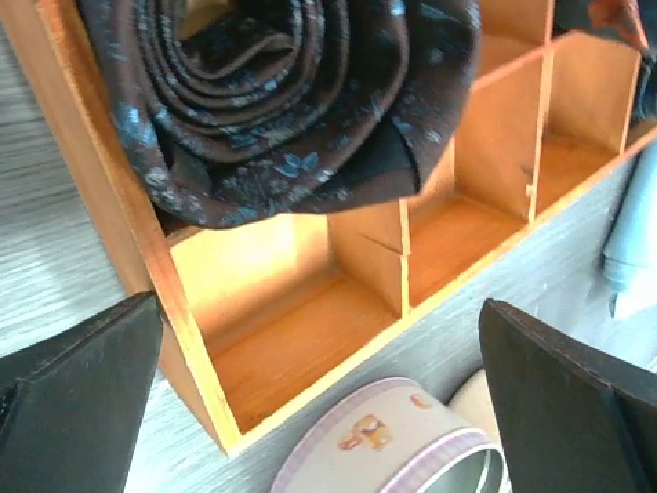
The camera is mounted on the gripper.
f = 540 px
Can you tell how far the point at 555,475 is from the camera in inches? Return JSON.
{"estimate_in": 4}

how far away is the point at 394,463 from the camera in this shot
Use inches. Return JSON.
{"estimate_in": 10}

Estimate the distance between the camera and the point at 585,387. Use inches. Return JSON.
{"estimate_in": 3}

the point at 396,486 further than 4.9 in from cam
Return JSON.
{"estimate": true}

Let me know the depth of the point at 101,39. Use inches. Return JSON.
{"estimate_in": 4}

